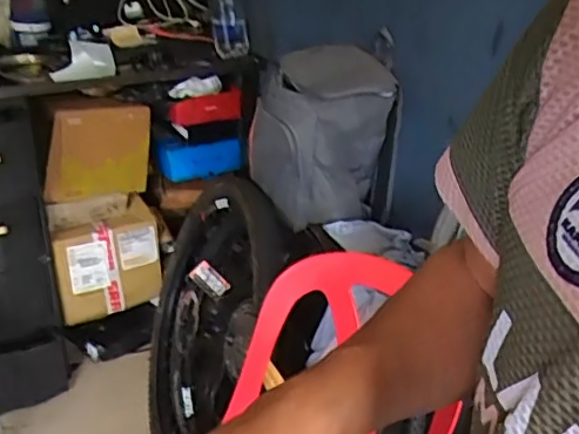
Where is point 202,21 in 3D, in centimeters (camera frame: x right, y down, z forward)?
(-27.4, -61.8, 209.9)

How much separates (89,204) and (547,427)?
1628 millimetres

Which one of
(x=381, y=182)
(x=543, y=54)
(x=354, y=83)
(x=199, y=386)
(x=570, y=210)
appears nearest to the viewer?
(x=570, y=210)

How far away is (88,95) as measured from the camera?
1.637m

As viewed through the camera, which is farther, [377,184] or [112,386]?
[112,386]

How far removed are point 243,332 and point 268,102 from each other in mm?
507

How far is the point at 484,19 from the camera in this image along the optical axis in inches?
48.79

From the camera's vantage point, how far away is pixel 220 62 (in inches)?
68.72

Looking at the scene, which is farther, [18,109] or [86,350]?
[86,350]

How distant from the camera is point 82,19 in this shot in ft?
6.317

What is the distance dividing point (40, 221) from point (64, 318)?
31.5 centimetres

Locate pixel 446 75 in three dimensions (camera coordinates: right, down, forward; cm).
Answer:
(31.4, -28.2, 129.6)

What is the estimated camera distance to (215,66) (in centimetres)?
172.9

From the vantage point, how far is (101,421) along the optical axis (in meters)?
1.743

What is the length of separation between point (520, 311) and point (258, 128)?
3.801 ft

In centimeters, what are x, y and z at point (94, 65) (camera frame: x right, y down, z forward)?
(-45.1, -35.3, 155.4)

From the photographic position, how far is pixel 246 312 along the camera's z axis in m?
1.512

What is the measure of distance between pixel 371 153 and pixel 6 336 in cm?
103.6

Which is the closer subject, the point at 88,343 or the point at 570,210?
the point at 570,210

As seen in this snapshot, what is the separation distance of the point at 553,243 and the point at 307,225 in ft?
3.852

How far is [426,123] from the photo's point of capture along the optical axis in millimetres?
1374

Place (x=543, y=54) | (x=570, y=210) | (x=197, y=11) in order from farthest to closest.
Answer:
(x=197, y=11), (x=543, y=54), (x=570, y=210)

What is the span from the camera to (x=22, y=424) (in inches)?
66.21
